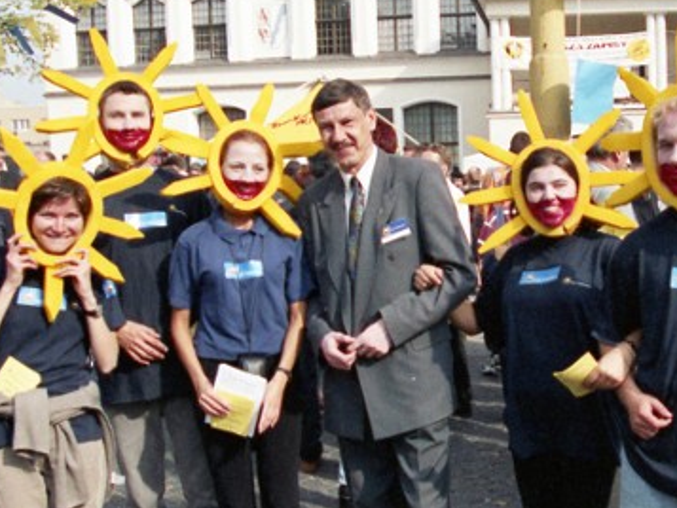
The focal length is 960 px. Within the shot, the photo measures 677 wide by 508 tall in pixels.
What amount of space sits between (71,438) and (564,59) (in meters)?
2.49

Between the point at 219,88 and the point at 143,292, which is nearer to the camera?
the point at 143,292

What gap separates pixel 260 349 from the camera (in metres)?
3.70

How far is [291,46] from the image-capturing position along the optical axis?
30.8m

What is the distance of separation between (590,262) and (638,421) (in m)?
0.69

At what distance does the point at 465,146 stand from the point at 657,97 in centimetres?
2672

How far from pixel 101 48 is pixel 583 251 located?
2.24 m

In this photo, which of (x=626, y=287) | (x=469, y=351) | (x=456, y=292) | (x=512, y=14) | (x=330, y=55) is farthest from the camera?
(x=330, y=55)

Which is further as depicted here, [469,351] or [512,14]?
[512,14]

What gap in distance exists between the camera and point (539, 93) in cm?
408

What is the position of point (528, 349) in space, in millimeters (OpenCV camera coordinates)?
(672, 340, 3332)

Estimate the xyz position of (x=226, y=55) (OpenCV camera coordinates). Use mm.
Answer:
(-3437, -6341, 31748)

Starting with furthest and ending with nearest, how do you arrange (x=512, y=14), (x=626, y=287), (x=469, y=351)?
(x=512, y=14) > (x=469, y=351) > (x=626, y=287)

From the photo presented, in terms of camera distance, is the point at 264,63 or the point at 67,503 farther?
the point at 264,63

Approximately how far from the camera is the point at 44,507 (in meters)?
3.51

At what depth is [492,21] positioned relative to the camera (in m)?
25.1

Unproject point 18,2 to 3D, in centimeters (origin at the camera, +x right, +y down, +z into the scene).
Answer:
(-604, -486, 1990)

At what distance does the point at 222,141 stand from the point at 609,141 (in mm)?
1431

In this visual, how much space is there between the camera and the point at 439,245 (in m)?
3.44

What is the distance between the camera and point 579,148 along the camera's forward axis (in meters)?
3.31

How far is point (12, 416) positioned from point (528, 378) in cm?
172

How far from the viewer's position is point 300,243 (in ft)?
12.3

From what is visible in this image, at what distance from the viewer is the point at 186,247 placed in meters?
3.75
